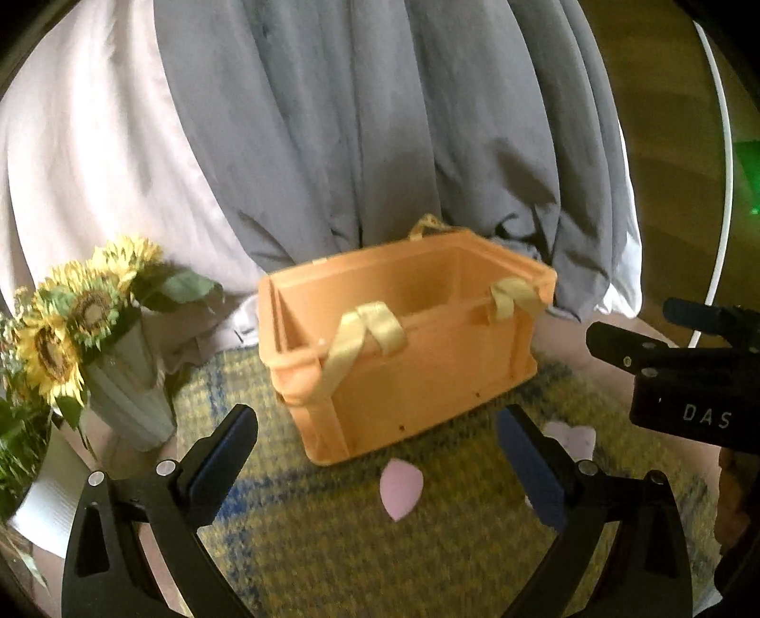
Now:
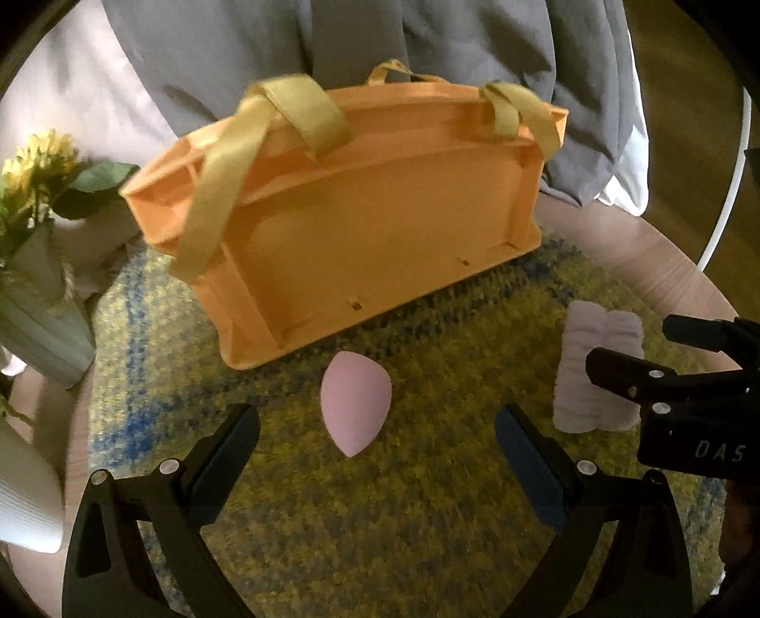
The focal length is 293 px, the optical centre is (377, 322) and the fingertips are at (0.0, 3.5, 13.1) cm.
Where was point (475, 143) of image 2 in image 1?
[483, 326]
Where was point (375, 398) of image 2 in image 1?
[412, 486]
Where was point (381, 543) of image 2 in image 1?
[411, 571]
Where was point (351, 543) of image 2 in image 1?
[393, 571]
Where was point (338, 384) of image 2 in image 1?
[390, 479]
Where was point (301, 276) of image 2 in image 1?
[369, 411]
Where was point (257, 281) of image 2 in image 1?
[341, 414]
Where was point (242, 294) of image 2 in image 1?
[333, 422]
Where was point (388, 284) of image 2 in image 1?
[423, 412]
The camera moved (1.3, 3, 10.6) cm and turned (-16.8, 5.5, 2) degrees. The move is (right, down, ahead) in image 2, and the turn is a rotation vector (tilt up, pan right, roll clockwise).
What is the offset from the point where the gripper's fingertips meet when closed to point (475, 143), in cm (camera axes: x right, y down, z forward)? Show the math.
Same point in image 1: (483, 326)
Lens distortion: too large to triangulate
Depth by eye ~ 13.8 cm
Right of the camera ~ 5.6 cm
Down from the camera ~ -10.3 cm
From the fingertips = (right, down, depth) - fingertips = (5.6, -10.3, 13.8) - (0.0, 3.5, 13.1) = (5.6, -13.8, 0.7) cm
Is that point where the fingertips would close? no
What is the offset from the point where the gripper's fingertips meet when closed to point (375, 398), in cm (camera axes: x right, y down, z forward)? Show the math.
Same point in image 1: (412, 486)
Lens distortion: too large to triangulate
Depth by eye ~ 14.2 cm
Right of the camera = (x - centre x) * depth / focal length = (375 - 377) * 14.2 / 293 = -0.1 cm
Down from the camera = (y - centre y) * depth / focal length = (398 - 322) * 14.2 / 293 = 3.7 cm
From the fingertips = (right, down, depth) - fingertips = (-0.1, 3.7, 14.2) - (0.0, 3.5, 13.1) = (-0.1, 0.2, 1.1) cm
Is that point where the fingertips would close? maybe
